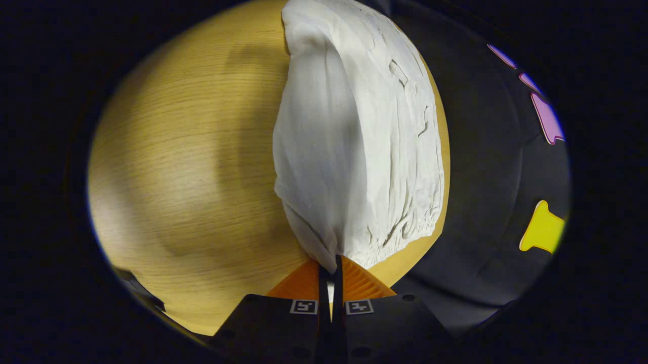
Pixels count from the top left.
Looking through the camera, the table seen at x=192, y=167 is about 7.0 centimeters away.
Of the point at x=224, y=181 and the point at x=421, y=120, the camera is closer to the point at x=224, y=181.
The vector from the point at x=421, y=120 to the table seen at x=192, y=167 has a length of 30.1 centimeters.
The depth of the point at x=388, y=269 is 22.5 centimeters.
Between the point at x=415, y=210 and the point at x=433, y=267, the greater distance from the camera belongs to the point at x=433, y=267.
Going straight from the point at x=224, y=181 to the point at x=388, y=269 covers 27.4 centimeters.
